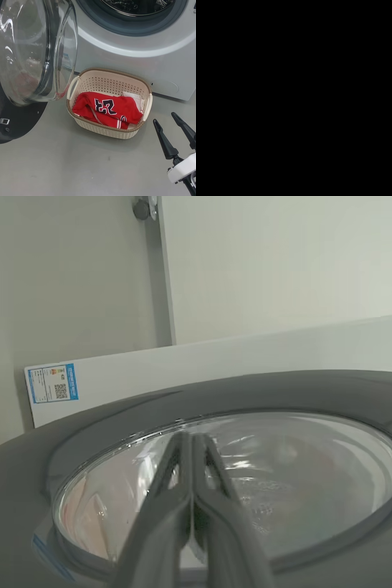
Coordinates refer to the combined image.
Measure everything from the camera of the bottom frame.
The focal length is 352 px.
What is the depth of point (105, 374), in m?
0.59
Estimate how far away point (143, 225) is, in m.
1.16
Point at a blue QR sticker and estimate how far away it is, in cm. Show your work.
Position in the image: (52, 383)
Opposite edges: (50, 366), (54, 402)
Apparent size = √((54 − 50)² + (402 − 366)²) = 36 px
Physical size ≈ 6.4 cm
Depth = focal length × physical size / apparent size = 352 × 6.4 / 36 = 62.6 cm
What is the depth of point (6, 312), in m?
0.64
